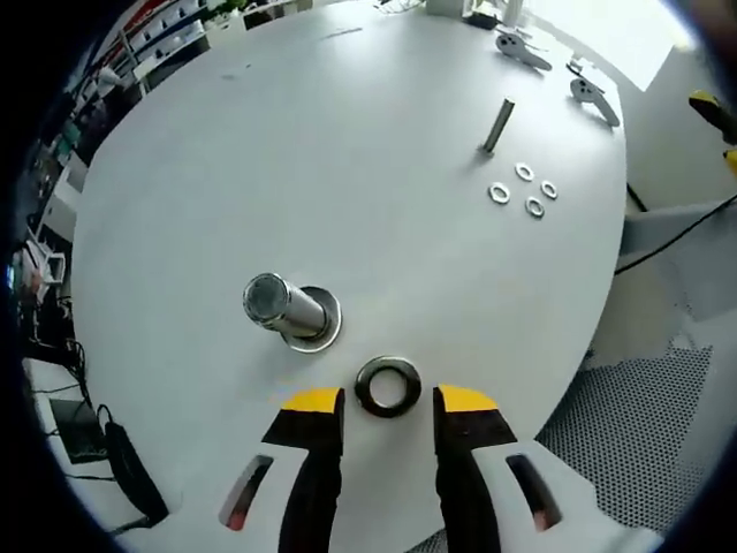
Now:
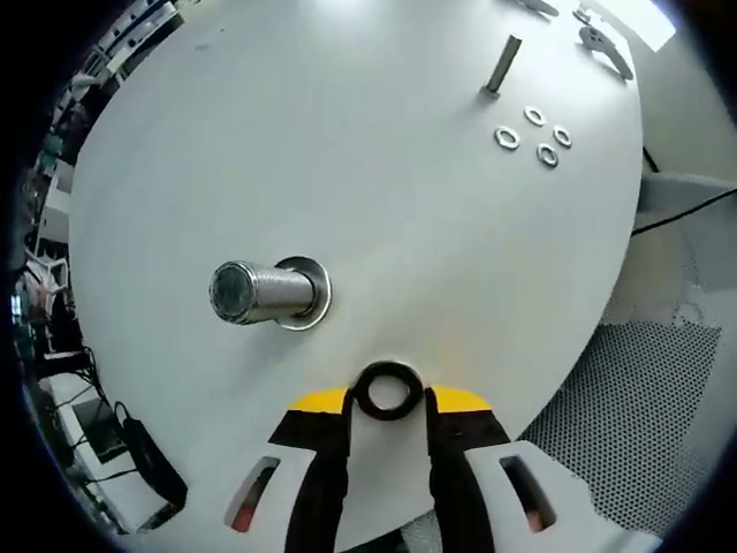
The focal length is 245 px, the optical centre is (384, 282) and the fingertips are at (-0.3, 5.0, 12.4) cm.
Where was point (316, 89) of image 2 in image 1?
[335, 137]
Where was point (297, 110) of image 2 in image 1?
[318, 154]
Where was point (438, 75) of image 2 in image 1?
[442, 134]
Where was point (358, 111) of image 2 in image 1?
[372, 162]
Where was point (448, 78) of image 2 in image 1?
[450, 138]
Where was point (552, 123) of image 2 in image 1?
[540, 178]
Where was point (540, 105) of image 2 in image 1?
[530, 161]
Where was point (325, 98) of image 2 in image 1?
[343, 147]
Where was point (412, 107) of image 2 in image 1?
[419, 163]
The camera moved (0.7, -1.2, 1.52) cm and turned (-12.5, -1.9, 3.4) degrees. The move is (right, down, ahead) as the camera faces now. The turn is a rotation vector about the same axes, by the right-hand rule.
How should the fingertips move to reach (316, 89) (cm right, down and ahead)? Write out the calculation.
In image 1: (335, 137)
Lens distortion: too large to triangulate
Estimated depth ≈ 13.2 cm
Right of the camera ≈ -5.0 cm
Down from the camera ≈ -14.1 cm
Offset = (right, down, depth) - fingertips = (-5.0, -14.1, 13.2) - (-0.3, 5.0, 12.4) = (-4.7, -19.1, 0.8) cm
Would closing now pinch that exact spot? no
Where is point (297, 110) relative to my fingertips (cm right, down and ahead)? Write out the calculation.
In image 1: (318, 154)
Lens distortion: too large to triangulate
Estimated depth ≈ 13.1 cm
Right of the camera ≈ -6.0 cm
Down from the camera ≈ -11.9 cm
Offset = (right, down, depth) - fingertips = (-6.0, -11.9, 13.1) - (-0.3, 5.0, 12.4) = (-5.7, -16.9, 0.7) cm
Would closing now pinch that exact spot? no
